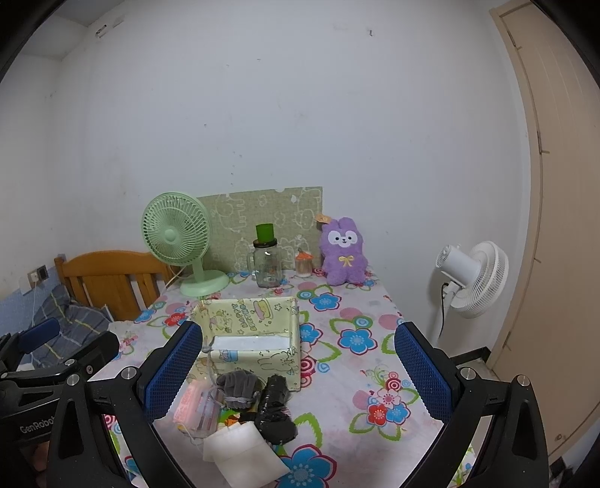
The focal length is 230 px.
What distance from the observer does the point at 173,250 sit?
1.887ft

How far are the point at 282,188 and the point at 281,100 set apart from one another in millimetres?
312

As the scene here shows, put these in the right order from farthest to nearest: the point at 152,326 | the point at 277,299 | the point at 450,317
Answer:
1. the point at 450,317
2. the point at 152,326
3. the point at 277,299

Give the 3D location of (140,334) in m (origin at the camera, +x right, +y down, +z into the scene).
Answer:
(-0.404, 0.198, 0.467)

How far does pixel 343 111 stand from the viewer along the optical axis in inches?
25.64

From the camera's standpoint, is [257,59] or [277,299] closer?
[277,299]

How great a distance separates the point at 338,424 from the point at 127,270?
3.237 ft

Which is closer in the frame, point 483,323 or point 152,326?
point 152,326

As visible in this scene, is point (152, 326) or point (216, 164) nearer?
point (152, 326)

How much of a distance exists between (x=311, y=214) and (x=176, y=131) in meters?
0.586

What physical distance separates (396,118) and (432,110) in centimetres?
17.1

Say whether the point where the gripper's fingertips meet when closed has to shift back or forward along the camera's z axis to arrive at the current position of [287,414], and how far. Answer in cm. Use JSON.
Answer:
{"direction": "forward", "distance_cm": 13.7}

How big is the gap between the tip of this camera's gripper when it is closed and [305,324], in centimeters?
40.1

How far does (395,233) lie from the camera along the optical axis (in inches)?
31.11

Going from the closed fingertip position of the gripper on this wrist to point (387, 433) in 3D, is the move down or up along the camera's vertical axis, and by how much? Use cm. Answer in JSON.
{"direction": "down", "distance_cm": 20.9}

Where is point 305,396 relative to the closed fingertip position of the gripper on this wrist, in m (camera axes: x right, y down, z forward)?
(0.009, 0.186, 0.191)

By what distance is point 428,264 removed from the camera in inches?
32.62

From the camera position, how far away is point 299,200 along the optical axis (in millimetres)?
759

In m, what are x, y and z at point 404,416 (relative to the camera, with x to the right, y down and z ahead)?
(0.157, 0.235, 0.256)

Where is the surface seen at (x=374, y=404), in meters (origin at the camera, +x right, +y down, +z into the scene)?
(0.117, 0.226, 0.288)

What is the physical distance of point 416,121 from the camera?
2.127 feet

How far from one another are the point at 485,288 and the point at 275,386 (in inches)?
26.91

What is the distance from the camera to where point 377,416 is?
10.50 inches

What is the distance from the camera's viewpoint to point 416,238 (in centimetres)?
79.5

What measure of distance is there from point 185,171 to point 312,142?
45.8 cm

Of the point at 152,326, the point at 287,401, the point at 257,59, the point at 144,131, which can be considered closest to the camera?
the point at 287,401

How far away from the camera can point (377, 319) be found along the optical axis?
505mm
